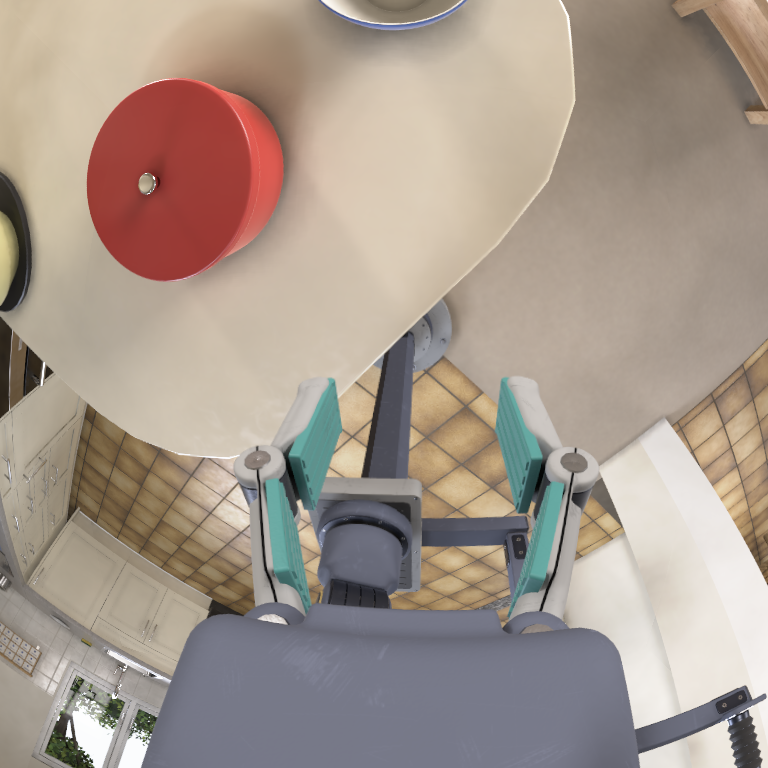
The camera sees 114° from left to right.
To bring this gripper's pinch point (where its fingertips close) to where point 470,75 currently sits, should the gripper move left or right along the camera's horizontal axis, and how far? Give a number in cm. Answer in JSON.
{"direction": "right", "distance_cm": 7.1}

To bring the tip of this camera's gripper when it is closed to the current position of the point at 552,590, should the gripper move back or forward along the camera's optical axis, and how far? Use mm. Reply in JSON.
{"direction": "back", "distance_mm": 67}

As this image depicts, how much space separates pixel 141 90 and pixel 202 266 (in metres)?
0.188

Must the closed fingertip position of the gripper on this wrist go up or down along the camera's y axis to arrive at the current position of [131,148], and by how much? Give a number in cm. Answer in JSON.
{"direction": "up", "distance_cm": 23.2}

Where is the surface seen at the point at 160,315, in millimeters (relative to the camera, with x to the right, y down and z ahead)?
(-295, -90, 448)

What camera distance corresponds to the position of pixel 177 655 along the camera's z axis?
2263 millimetres

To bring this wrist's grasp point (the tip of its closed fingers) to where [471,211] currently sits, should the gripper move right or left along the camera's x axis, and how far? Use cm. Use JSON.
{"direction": "right", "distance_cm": 7.6}

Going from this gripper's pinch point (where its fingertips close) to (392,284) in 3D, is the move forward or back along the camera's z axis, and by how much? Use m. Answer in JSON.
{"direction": "forward", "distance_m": 0.271}

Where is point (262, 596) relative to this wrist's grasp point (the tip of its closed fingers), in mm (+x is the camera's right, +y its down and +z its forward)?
(-39, 33, -61)

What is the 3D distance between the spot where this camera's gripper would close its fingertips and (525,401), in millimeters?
38

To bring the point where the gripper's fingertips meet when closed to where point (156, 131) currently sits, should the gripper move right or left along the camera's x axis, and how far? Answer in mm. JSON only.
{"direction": "left", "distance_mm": 214}

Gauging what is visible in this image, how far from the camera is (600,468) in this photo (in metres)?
1.676

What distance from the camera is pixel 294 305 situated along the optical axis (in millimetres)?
428

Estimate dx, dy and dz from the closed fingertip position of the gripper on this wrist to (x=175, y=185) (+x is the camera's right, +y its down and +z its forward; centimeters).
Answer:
(-19.7, -19.0, 14.4)

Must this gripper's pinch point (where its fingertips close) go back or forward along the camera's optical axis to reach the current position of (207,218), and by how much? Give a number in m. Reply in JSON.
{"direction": "forward", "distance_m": 0.161}

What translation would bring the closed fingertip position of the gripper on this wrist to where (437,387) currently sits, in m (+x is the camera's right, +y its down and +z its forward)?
(0.202, 0.000, 1.405)

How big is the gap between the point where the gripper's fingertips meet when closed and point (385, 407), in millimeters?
791

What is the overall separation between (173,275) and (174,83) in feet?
0.606

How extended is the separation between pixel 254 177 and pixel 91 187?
0.623ft

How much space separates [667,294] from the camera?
4.006ft
